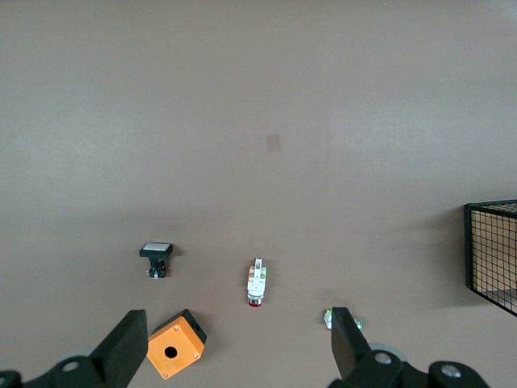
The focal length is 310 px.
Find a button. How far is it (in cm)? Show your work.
Location: (256, 284)
Endpoints: (254, 306), (259, 258)
Size in pixels = √((259 - 254)² + (306 - 258)²) = 48 px
True size ≈ 8.7 cm
Distance from the camera = focal length × true size / size in pixels = 310 × 8.7 / 48 = 56.2 cm
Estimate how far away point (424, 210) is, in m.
0.560
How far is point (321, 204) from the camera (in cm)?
56.2
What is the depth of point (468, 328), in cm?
57.9
